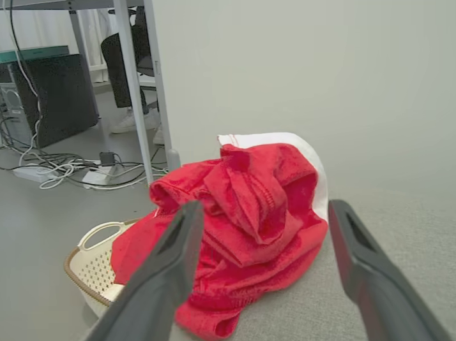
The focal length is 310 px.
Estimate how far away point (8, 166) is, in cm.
150.9
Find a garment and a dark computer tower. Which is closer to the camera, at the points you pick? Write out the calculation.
Garment: at (260, 187), depth ≈ 23.6 cm
Dark computer tower: at (58, 73), depth ≈ 166.8 cm
Comparison: 23.6 < 166.8
Answer: garment
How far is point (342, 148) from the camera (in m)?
0.813
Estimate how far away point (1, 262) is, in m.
0.923
